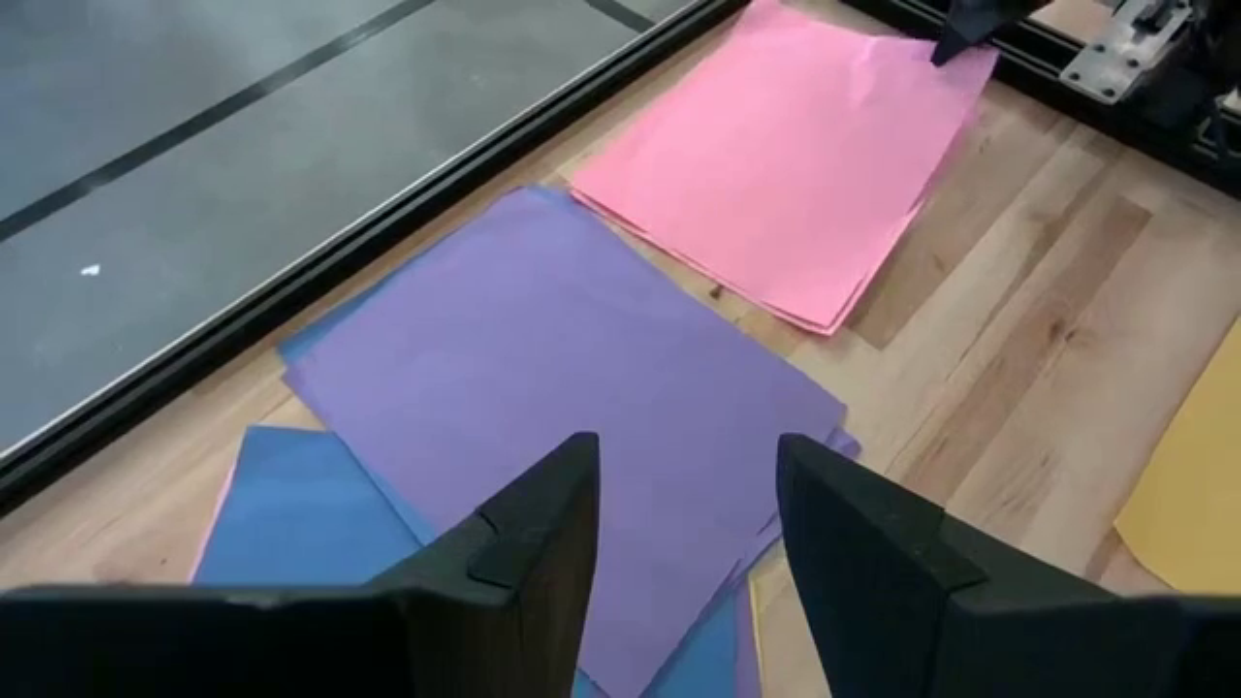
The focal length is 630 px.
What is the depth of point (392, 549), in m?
0.367
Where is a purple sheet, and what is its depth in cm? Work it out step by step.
Position in the image: (532, 342)
Edges: (418, 260), (742, 565)
Size in pixels = √((742 − 418)² + (565 − 260)²) = 445 px
Actual size ≈ 31.3 cm
Depth = focal length × actual size ÷ size in pixels = 630 × 31.3 ÷ 445 = 44.3 cm
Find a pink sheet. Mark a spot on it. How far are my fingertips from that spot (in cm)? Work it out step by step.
Where the fingertips would meet: at (683, 464), depth ≈ 11.0 cm
Pink sheet: at (768, 171), depth ≈ 51.9 cm
Ahead = object depth − fingertip depth = 51.9 − 11.0 = 40.9 cm
Right of the fingertips ≈ 10.9 cm
Down from the fingertips ≈ -17.0 cm
Total distance = √(ahead² + right² + down²) = √(40.9² + 10.9² + (-17.0)²) = 45.6 cm
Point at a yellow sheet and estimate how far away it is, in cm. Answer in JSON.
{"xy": [1177, 522], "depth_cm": 37.8}
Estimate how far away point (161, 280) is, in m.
1.651
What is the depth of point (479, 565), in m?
0.062
